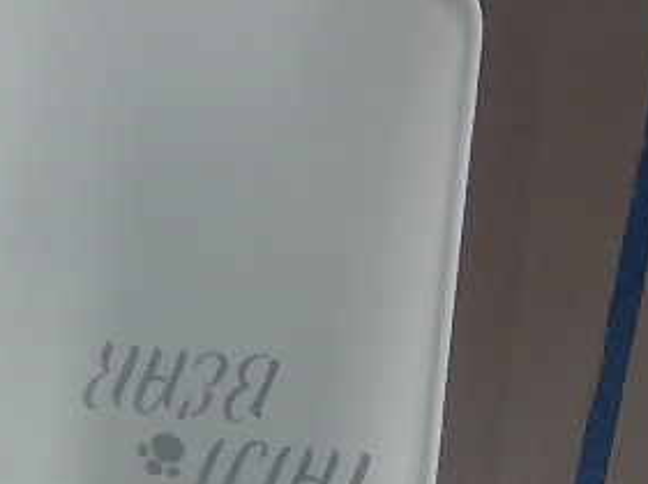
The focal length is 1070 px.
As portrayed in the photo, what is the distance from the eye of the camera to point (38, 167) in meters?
0.383

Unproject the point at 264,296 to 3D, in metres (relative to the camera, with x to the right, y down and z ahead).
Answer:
(-0.020, 0.019, 0.376)

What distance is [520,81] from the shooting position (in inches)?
14.22

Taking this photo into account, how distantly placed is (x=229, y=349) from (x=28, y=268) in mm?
75

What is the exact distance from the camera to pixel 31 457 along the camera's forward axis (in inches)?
15.29

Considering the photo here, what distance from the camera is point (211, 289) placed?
0.378 meters

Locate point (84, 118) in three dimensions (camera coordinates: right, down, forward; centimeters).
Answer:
(-8.2, -4.3, 38.1)

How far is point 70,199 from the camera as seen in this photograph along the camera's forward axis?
0.383 meters

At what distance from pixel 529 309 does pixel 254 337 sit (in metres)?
0.095

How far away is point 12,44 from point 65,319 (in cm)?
9.7

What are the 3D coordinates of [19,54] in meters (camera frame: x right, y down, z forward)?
(-0.104, -0.065, 0.382)

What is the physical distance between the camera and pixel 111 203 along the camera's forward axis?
38.1 centimetres

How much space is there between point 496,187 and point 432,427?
8.6cm

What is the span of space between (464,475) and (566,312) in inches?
2.63

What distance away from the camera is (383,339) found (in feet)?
1.216

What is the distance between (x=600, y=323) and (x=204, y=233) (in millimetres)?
141

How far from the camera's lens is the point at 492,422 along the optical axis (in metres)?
0.369

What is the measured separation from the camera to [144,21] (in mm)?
376
